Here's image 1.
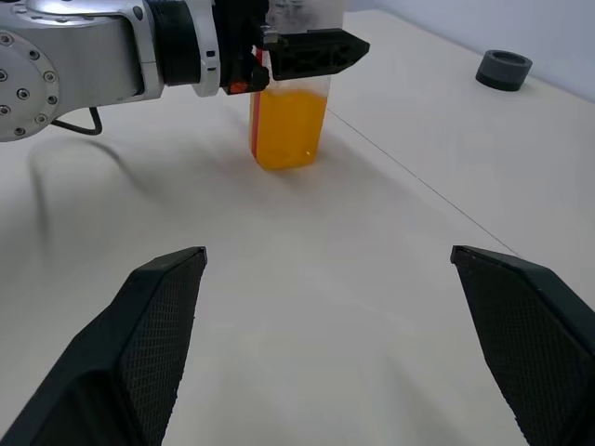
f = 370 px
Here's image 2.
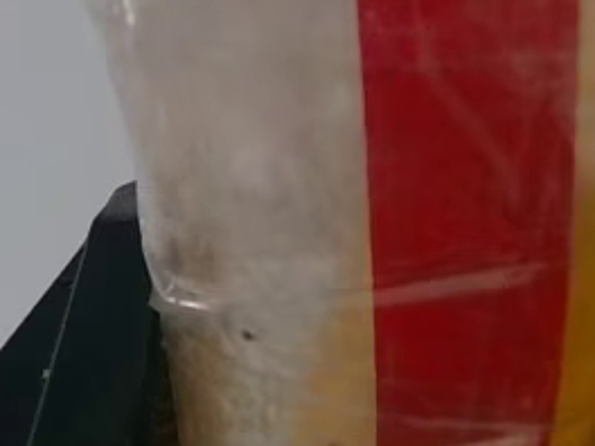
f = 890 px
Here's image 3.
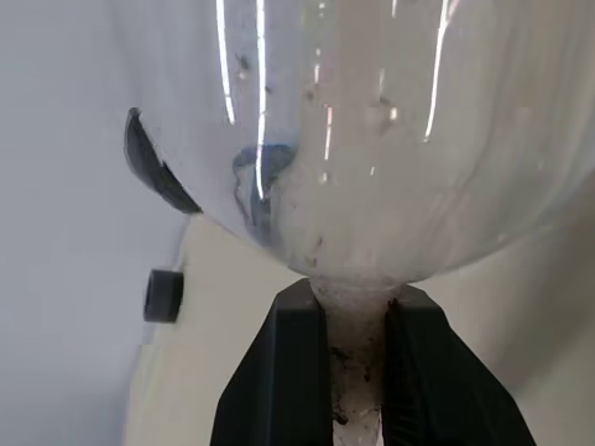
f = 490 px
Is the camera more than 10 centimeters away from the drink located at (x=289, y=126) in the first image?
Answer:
yes
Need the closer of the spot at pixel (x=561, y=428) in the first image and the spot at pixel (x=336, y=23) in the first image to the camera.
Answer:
the spot at pixel (x=561, y=428) in the first image
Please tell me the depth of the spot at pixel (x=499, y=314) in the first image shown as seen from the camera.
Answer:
8.1 centimeters
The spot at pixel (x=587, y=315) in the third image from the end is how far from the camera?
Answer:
6.3 centimeters
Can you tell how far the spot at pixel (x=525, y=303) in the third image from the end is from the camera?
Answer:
7.2 centimeters
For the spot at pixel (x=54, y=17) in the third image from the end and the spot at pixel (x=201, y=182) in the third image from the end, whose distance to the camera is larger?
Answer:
the spot at pixel (x=201, y=182) in the third image from the end
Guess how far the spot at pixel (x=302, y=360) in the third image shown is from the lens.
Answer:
6.6 centimeters
